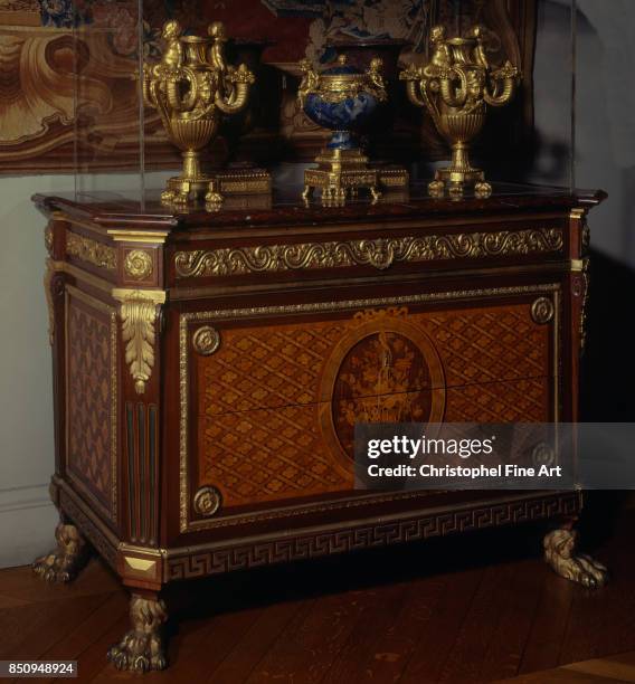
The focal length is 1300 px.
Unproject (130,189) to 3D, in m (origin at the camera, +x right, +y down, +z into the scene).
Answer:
(-0.50, -0.41, 3.50)

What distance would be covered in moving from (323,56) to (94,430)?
139 centimetres

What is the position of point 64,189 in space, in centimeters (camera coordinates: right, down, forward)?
(-77, -46, 394)

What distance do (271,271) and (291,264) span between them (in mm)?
58

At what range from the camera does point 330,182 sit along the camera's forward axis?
3.66m

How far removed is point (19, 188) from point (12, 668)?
4.64 ft

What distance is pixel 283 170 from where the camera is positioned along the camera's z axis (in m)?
4.11

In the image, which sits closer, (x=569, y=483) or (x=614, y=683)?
(x=614, y=683)

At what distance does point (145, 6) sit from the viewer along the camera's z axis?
12.0ft

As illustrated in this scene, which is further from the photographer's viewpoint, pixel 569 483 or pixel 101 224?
pixel 569 483

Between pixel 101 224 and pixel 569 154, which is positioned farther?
pixel 569 154

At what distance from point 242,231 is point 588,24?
2030mm

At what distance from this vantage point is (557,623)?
11.9 ft

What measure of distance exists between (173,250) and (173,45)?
1.88ft

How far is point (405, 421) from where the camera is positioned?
364 centimetres

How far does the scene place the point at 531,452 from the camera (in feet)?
12.6

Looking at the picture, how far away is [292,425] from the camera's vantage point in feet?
11.4

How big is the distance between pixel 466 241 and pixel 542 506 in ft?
2.81

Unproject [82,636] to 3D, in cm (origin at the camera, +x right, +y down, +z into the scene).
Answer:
(-64, 80, 354)

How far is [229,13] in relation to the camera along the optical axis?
3947mm

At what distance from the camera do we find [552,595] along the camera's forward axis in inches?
151
